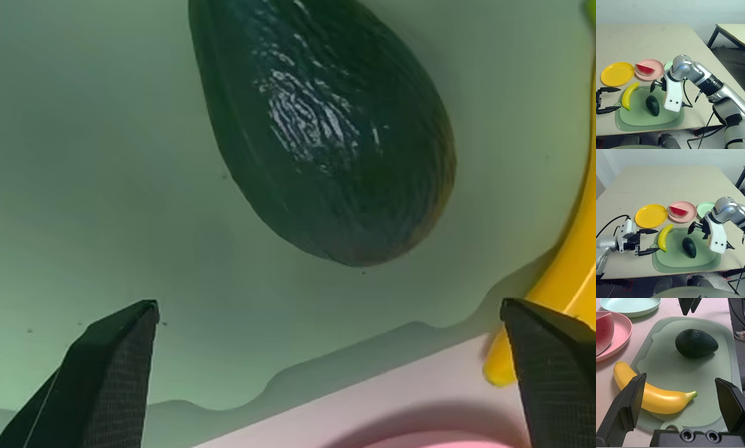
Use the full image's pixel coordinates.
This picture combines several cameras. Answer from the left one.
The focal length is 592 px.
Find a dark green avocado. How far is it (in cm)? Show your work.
Location: (322, 97)
Endpoints: (222, 155), (388, 30)
Apparent size = √((388 − 222)² + (155 − 30)²) = 208 px
Real size ≈ 5.4 cm
Depth = focal length × real size ÷ apparent size = 592 × 5.4 ÷ 208 = 15.4 cm
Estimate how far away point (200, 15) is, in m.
0.15
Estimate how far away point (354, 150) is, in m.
0.15
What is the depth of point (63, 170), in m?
0.17
